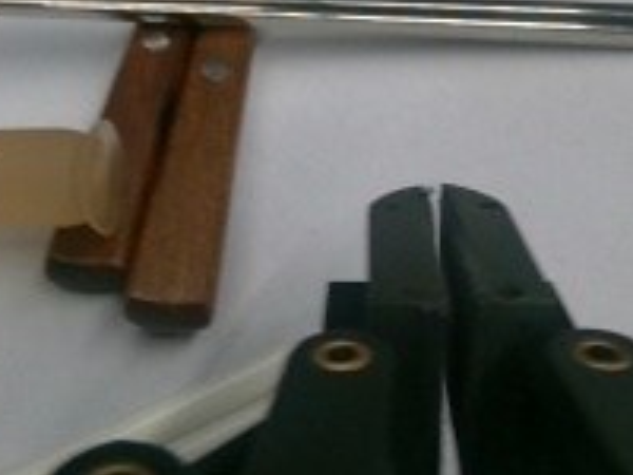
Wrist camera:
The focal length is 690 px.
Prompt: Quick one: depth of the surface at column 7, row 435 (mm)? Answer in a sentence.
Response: I'd say 124 mm.

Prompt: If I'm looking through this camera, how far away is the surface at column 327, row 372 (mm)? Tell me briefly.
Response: Approximately 65 mm.

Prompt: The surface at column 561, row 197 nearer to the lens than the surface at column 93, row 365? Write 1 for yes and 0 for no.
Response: 0

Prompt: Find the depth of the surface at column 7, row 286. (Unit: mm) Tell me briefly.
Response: Somewhere near 138 mm.

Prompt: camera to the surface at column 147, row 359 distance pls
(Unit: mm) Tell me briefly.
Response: About 134 mm.

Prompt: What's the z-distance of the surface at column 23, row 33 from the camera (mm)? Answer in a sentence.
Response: Its depth is about 176 mm.

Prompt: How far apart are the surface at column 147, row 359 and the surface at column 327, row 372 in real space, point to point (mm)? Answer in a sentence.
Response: They're about 77 mm apart.

